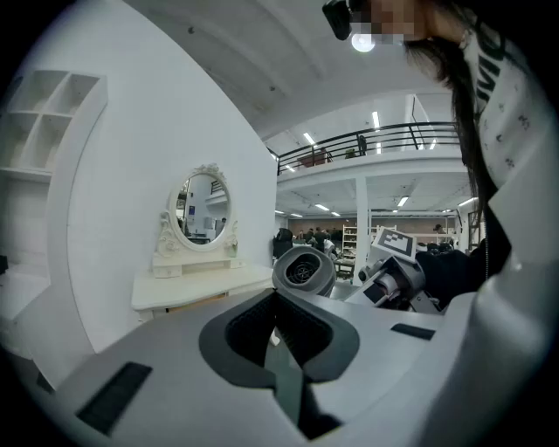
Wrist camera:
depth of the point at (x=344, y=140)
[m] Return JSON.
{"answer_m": 3.30}
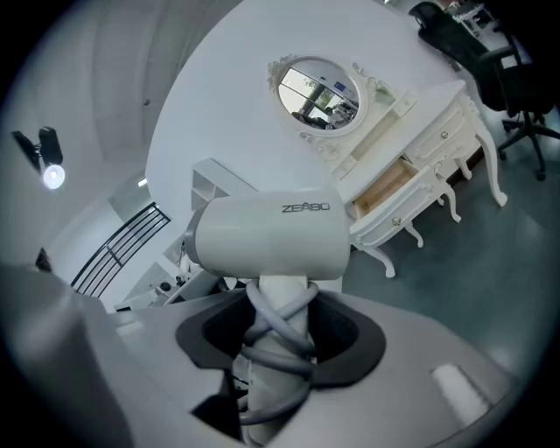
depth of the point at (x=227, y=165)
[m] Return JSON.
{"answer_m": 1.23}
